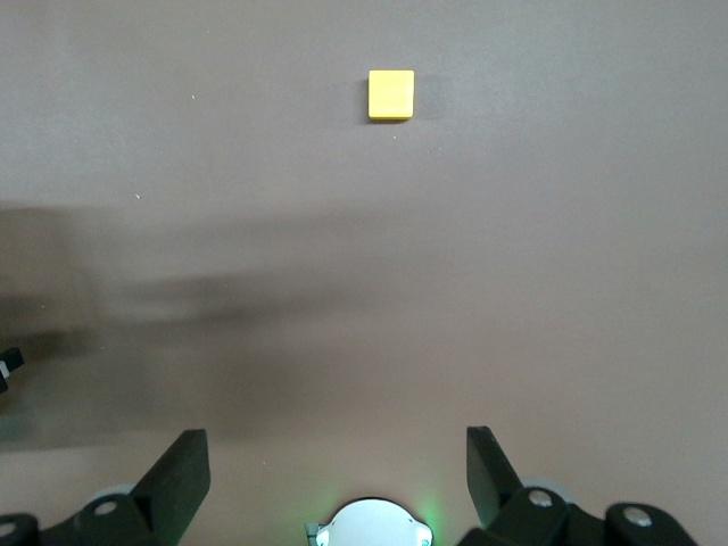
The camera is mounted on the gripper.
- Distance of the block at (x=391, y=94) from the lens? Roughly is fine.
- 0.50 meters
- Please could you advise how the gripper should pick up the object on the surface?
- Grip it gently by two opposite sides
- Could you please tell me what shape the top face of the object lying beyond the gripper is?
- Roughly square
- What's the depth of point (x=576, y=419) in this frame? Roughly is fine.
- 0.65 meters
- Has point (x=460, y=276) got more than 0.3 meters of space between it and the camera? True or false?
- true
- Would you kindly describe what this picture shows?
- A small yellow block sits on a plain greyish surface, with black gripper fingers and a white rounded object with a green glow at the bottom edge and shadows on the left.
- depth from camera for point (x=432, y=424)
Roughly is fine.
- 0.66 meters
